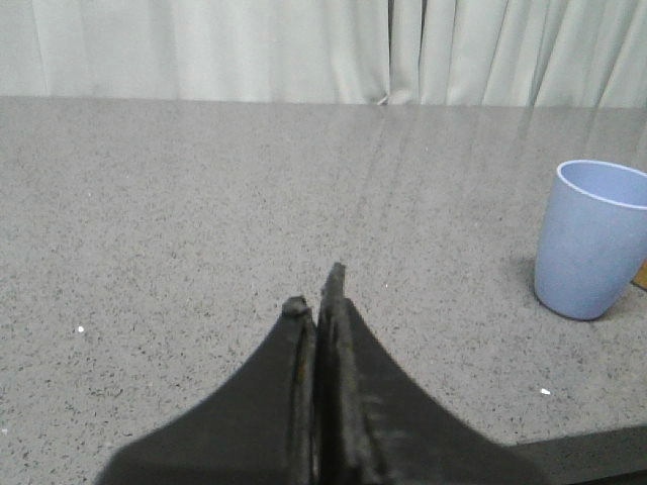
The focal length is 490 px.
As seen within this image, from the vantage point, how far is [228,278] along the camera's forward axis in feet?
1.301

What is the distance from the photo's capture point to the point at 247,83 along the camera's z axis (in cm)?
78.6

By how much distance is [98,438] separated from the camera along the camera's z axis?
0.267m

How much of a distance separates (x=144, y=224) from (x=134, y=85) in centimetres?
38.2

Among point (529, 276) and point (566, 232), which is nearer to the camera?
point (566, 232)

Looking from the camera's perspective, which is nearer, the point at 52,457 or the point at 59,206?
the point at 52,457

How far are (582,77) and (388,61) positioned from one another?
38.0cm

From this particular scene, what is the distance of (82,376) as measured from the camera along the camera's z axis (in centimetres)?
30.1

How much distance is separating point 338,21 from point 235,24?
156 millimetres

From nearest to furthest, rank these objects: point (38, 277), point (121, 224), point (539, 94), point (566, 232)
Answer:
1. point (566, 232)
2. point (38, 277)
3. point (121, 224)
4. point (539, 94)

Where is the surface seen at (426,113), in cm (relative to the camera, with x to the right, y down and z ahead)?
(16.8, -17.6, 81.9)

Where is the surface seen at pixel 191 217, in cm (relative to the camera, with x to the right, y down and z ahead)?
(-12.7, -0.2, 47.4)

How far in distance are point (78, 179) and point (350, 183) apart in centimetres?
29.1

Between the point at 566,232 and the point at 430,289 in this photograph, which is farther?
the point at 430,289

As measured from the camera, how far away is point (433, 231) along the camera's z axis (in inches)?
19.10

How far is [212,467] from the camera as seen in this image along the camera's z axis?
0.180 ft

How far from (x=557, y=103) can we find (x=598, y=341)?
67.2 centimetres

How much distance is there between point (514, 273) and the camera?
43.3cm

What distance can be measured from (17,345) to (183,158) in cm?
31.2

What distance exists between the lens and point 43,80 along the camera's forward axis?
28.49 inches

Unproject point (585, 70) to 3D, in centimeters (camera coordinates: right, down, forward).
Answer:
(47.2, -27.0, 90.2)

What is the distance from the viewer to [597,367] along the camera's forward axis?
34.3cm

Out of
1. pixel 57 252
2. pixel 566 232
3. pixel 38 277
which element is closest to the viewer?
pixel 566 232
